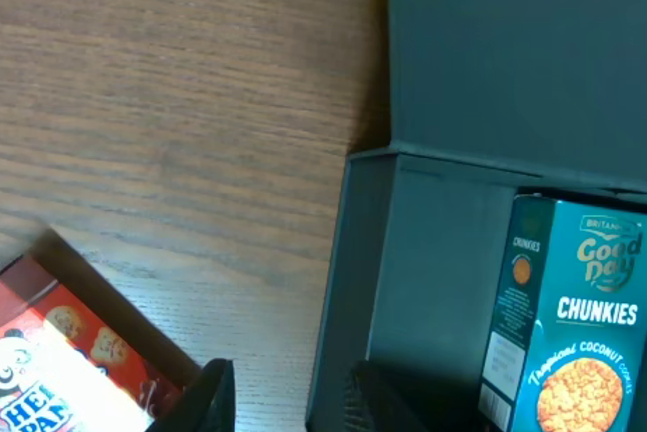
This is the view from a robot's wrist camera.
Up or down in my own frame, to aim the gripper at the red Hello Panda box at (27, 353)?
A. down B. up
A
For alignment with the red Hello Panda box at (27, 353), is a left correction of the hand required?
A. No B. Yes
B
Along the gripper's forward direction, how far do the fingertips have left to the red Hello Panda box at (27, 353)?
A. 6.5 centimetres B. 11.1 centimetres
B
